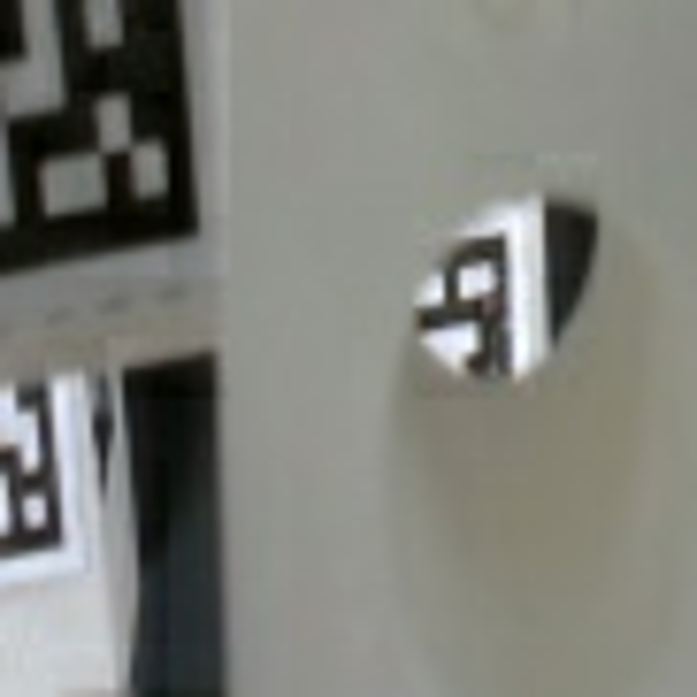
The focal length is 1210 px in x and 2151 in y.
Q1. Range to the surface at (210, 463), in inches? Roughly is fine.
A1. Looking through the camera, the surface at (210, 463) is about 8 in away.

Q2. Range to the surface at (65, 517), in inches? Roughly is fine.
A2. Looking through the camera, the surface at (65, 517) is about 7 in away.

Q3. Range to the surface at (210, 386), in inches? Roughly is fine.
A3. Looking through the camera, the surface at (210, 386) is about 8 in away.

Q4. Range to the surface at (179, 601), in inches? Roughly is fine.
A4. Looking through the camera, the surface at (179, 601) is about 9 in away.

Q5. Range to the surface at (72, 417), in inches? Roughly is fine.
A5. Looking through the camera, the surface at (72, 417) is about 7 in away.

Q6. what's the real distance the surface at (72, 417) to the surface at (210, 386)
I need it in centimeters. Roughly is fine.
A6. The surface at (210, 386) lies at a distance from the surface at (72, 417) of about 4 cm.

